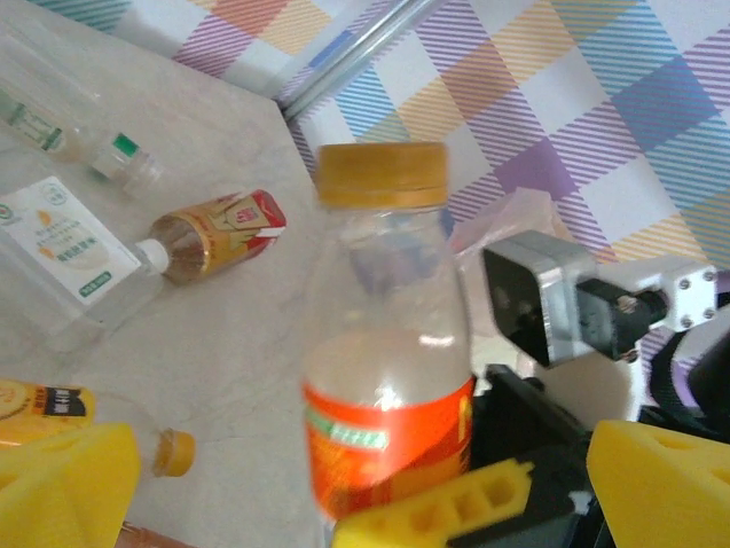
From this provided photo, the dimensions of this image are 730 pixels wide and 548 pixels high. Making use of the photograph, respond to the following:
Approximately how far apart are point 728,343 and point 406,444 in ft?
0.45

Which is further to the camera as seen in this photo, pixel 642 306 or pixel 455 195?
pixel 455 195

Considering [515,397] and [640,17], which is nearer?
[515,397]

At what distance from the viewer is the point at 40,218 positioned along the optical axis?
29.9 cm

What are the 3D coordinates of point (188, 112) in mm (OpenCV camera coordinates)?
(-224, -205, 566)

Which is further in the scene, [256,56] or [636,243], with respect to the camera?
[256,56]

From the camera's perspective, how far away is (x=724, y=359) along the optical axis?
175 millimetres

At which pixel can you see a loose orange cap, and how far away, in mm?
(172, 452), 302 mm

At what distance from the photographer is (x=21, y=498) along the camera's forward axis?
0.06 m

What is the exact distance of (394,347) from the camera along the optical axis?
0.439ft

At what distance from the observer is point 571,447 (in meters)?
0.15

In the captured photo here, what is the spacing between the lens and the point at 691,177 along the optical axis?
0.57 m

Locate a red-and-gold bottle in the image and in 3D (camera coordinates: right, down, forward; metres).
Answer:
(217, 234), at (-0.135, -0.036, 0.410)

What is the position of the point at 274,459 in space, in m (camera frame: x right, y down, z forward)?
(-0.086, 0.176, 0.426)

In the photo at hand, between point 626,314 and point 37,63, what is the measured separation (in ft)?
1.50

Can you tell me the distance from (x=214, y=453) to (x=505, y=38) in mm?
663

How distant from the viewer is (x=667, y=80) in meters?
0.57

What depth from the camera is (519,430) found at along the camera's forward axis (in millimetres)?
173

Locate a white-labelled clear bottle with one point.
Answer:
[68,257]

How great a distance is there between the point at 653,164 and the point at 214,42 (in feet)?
2.00
